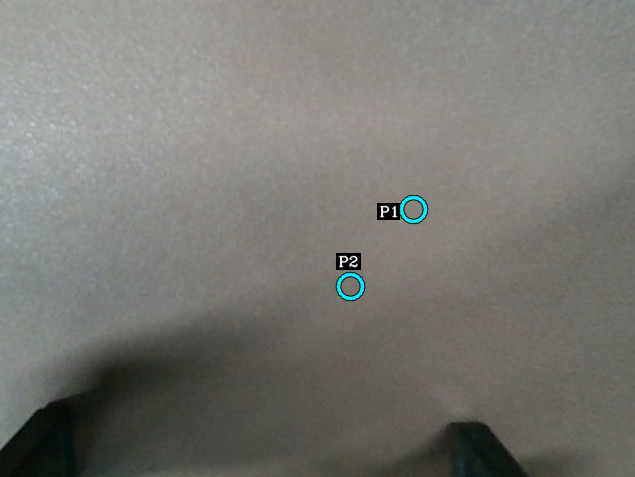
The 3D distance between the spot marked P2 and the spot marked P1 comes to 2 cm.
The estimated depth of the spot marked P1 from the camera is 13 cm.
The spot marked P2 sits 13 cm from the camera.
